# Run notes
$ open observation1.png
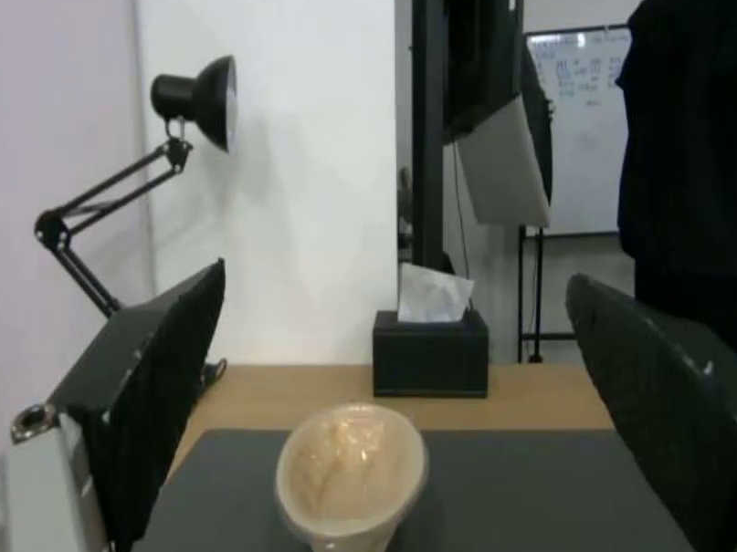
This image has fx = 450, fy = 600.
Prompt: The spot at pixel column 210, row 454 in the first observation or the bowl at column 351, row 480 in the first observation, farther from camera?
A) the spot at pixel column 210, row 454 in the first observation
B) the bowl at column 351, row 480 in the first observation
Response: A

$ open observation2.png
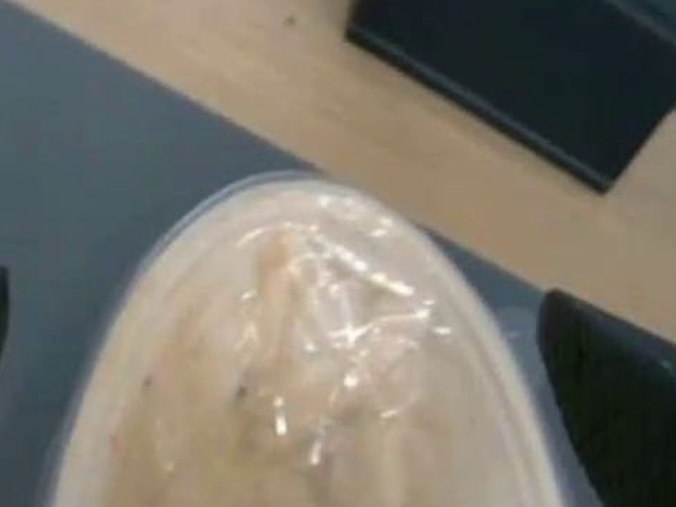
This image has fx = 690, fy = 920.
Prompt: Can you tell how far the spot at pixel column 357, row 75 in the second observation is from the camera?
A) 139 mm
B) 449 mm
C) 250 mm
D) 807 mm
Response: B

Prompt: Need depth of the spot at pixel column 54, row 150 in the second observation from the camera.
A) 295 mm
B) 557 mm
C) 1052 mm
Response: A

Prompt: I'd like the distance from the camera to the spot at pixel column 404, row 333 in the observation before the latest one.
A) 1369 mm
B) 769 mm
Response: B

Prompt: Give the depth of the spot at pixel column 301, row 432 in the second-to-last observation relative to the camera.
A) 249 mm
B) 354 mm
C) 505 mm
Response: C

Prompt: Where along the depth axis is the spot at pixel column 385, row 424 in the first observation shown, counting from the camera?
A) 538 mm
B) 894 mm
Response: A

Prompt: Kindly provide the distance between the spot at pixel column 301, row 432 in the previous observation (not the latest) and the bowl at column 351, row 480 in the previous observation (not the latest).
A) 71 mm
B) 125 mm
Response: A

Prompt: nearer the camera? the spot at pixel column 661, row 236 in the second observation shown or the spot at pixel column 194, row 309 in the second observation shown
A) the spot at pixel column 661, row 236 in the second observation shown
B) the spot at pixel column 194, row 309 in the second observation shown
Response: B

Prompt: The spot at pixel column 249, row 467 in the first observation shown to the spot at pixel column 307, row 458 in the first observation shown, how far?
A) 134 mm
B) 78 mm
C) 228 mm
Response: A

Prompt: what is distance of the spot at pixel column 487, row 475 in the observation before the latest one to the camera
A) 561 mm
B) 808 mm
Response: A

